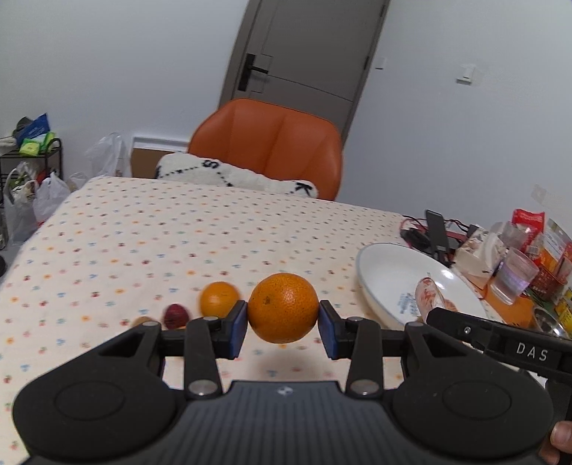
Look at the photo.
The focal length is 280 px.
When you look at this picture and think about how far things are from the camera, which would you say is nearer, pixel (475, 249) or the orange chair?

pixel (475, 249)

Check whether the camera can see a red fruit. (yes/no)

yes

